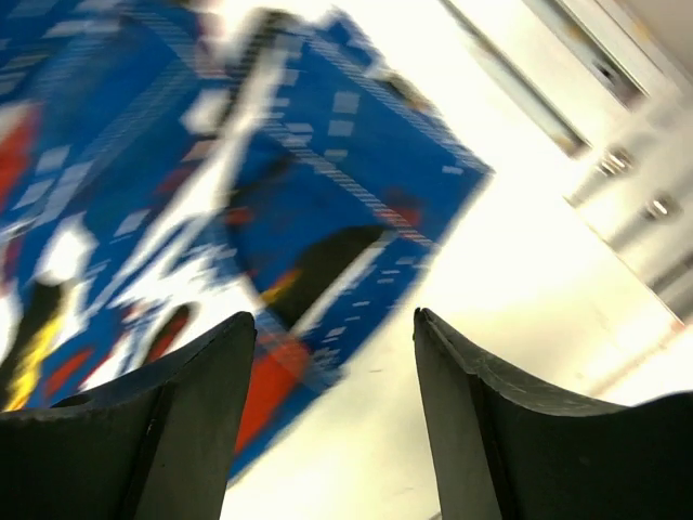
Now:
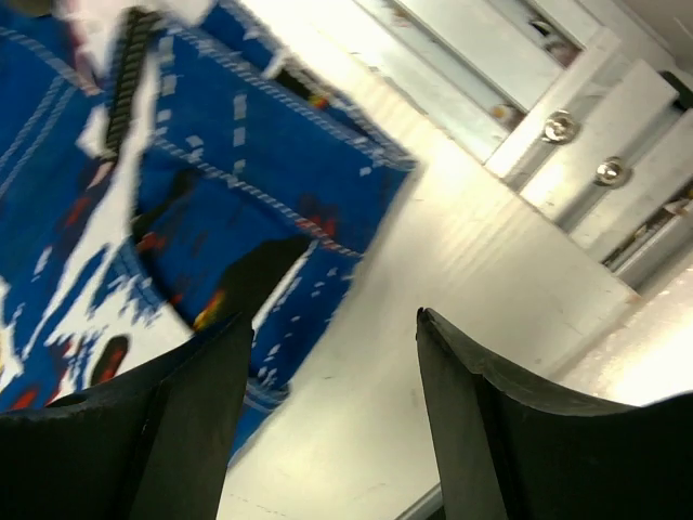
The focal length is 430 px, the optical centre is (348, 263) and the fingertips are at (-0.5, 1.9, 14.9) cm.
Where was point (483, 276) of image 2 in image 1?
[539, 282]
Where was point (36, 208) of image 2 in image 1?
[136, 173]
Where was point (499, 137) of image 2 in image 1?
[561, 160]
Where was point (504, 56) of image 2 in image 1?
[570, 91]
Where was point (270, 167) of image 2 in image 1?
[365, 158]
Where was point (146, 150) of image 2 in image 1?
[258, 131]
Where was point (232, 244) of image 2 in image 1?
[316, 223]
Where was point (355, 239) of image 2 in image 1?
[432, 232]
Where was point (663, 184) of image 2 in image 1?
out of view
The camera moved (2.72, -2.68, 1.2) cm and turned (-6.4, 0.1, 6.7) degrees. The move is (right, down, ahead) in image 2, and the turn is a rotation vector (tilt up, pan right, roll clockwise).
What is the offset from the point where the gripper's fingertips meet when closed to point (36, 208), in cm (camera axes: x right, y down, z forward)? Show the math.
Match in image 1: (136, 173)
Lens distortion: small
With the camera's turn undone = (136, 173) rotated by (6.4, -0.1, -6.7) degrees = (117, 148)
Disparity in x = 117 - 36 = 81 px
Pixels from centre = 117 - 348 = -231 px
Depth = (focal length * move right - pixels from centre * move ahead) / disparity = (430 * 2.72 - (-231) * 1.2) / 81 = (1169.6 - (-277.2)) / 81 = 1446.8 / 81 = 17.9 cm
Right of the camera: about -13.2 cm
Down from the camera: about -2.3 cm
Offset = (right, down, depth) - fingertips = (-13.2, -2.3, 17.9) - (-0.5, 1.9, 14.9) = (-12.7, -4.2, 3.0) cm
Between the fingers? no
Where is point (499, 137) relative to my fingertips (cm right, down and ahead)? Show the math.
Match in image 1: (561, 160)
Lens distortion: small
With the camera's turn undone = (561, 160) rotated by (6.4, -0.1, -6.7) degrees = (551, 82)
Disparity in y = 82 - 137 = -55 px
Pixels from centre = 82 - 263 = -181 px
Depth = (focal length * move down - pixels from centre * move ahead) / disparity = (430 * (-2.68) - (-181) * 1.2) / (-55) = (-1152.4 - (-217.2)) / (-55) = -935.2 / (-55) = 17.0 cm
Right of the camera = (x - centre x) * depth / focal length = (499 - 348) * 17.0 / 430 = 6.0 cm
Down from the camera = (y - centre y) * depth / focal length = (137 - 263) * 17.0 / 430 = -5.0 cm
Offset = (right, down, depth) - fingertips = (6.0, -5.0, 17.0) - (-0.5, 1.9, 14.9) = (6.5, -6.9, 2.1) cm
Between the fingers? no
